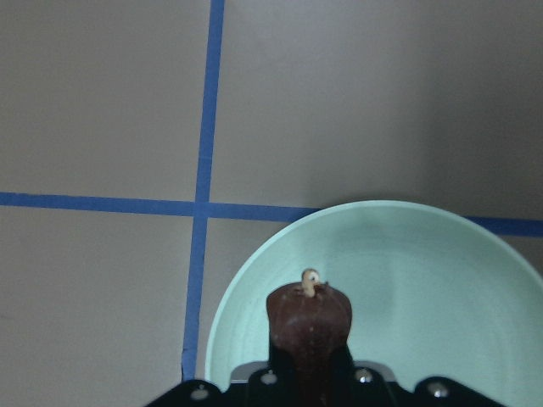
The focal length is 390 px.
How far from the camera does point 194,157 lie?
0.859 ft

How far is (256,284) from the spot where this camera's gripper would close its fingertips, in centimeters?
7.8

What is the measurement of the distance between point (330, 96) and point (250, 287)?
0.13 meters

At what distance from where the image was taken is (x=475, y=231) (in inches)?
8.11

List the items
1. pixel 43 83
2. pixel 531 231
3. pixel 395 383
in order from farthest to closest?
1. pixel 43 83
2. pixel 531 231
3. pixel 395 383

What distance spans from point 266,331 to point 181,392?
0.14m

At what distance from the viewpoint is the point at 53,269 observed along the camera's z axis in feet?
0.90

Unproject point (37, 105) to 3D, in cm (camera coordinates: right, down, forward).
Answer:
(-17.2, -7.1, 28.4)

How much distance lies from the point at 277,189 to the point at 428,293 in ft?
0.36

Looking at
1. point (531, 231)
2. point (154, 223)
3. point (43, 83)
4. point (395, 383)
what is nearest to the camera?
point (395, 383)

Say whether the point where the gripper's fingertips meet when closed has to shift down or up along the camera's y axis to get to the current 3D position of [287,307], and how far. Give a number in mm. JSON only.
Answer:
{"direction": "up", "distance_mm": 21}

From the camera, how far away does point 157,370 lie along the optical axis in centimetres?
25.6

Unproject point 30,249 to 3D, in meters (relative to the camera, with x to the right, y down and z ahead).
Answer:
(-0.174, 0.033, 0.277)

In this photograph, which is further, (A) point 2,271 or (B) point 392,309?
(A) point 2,271

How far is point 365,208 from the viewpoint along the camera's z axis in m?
0.22

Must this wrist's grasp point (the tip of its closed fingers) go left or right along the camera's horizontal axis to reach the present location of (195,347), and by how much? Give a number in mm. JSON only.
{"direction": "left", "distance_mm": 63}

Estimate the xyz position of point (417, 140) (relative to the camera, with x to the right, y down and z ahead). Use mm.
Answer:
(87, -38, 239)

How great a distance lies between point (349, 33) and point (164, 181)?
0.15m

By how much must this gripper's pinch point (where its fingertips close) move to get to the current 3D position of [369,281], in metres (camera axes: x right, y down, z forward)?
(0.045, -0.011, 0.074)

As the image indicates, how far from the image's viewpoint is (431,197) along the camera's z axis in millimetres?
235

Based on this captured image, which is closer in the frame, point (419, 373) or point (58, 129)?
point (419, 373)

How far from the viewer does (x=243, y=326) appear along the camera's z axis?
0.774 ft

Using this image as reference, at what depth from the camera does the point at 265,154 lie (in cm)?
25.4

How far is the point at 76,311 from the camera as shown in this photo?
0.27m

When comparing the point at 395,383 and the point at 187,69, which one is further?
the point at 187,69

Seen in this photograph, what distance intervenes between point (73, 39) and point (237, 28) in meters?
0.12

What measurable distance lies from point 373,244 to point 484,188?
0.07 metres
